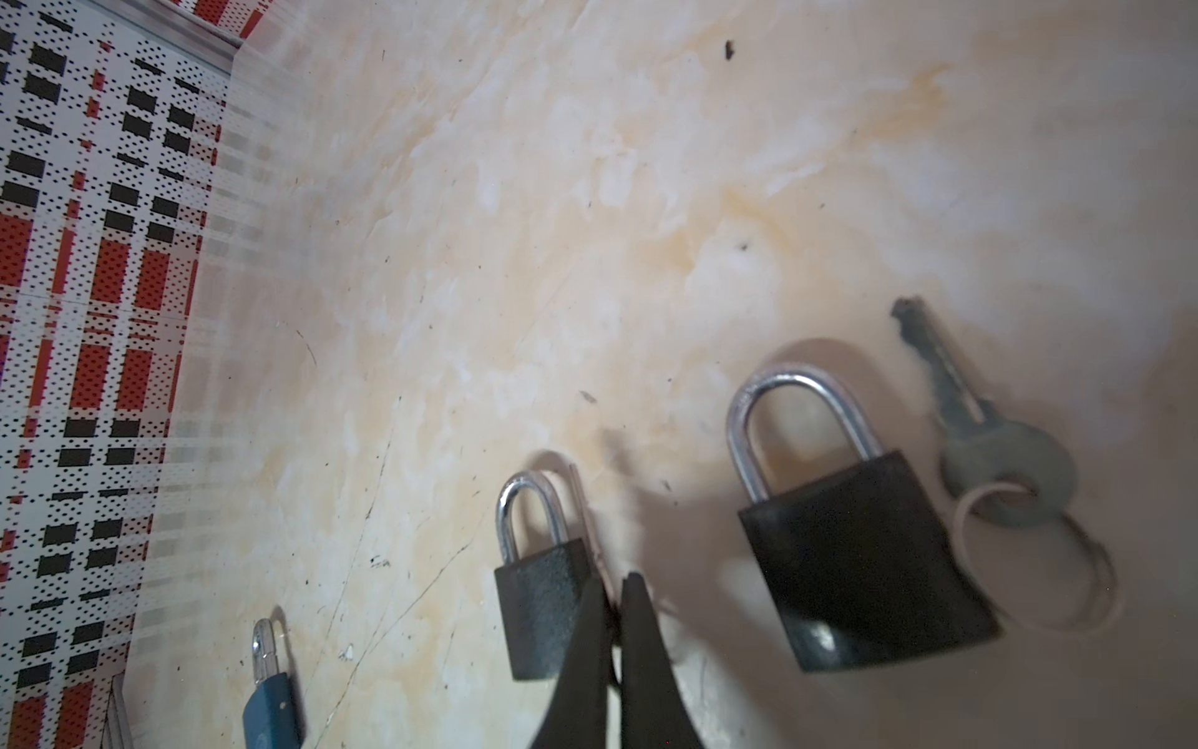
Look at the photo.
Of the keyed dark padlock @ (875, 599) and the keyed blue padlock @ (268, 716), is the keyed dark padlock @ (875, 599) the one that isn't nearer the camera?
no
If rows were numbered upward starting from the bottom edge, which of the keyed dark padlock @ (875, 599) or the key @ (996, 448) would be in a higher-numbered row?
the key
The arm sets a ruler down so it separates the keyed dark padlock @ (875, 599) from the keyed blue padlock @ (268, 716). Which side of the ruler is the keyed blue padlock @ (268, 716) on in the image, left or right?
left
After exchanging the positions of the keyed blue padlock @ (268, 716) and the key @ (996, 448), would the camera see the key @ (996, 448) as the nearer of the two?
no
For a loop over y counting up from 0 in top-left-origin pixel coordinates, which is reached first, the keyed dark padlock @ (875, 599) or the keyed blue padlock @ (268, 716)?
the keyed dark padlock
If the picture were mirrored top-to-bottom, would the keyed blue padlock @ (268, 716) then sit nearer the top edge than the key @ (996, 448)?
yes
